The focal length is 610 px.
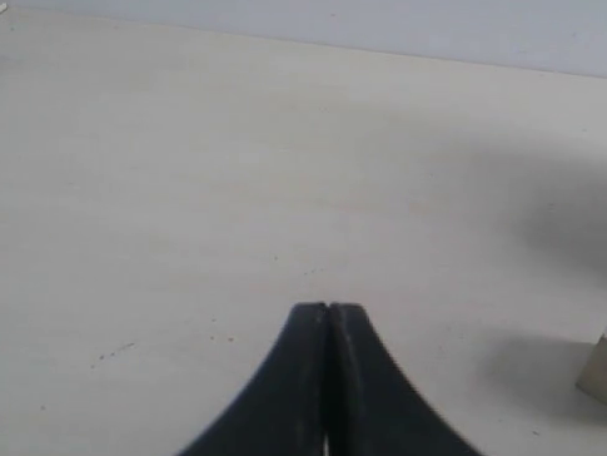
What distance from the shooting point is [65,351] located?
0.324 metres

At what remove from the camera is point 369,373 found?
0.296 ft

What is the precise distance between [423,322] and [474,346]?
0.100 feet

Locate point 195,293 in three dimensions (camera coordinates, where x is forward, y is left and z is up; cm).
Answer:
(36.0, 6.1, -3.7)

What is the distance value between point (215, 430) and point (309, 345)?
2.6cm

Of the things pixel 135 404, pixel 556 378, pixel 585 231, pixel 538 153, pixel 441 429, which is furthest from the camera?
pixel 538 153

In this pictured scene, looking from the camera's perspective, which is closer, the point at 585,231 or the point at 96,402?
the point at 96,402

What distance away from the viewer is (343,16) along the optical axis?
629 millimetres

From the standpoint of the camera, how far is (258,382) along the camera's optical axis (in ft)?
0.289

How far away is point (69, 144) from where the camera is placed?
46.5 cm

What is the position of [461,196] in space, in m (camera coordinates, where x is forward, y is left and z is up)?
(0.455, -0.118, 0.024)

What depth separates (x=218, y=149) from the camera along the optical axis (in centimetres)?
47.5

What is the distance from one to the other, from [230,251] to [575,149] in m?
0.318

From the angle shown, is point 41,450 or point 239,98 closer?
point 41,450

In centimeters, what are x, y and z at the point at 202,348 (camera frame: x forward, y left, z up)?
(33.1, 5.3, -6.3)

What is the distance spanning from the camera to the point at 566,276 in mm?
396

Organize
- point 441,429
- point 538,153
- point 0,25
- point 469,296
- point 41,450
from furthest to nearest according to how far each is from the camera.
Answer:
point 0,25, point 538,153, point 469,296, point 41,450, point 441,429

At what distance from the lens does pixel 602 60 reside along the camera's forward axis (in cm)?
63.5

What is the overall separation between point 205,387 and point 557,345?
0.642ft

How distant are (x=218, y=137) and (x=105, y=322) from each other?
0.647 feet

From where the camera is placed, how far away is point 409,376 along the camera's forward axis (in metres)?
0.326

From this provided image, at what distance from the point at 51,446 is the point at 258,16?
0.478 m

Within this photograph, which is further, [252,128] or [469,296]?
[252,128]
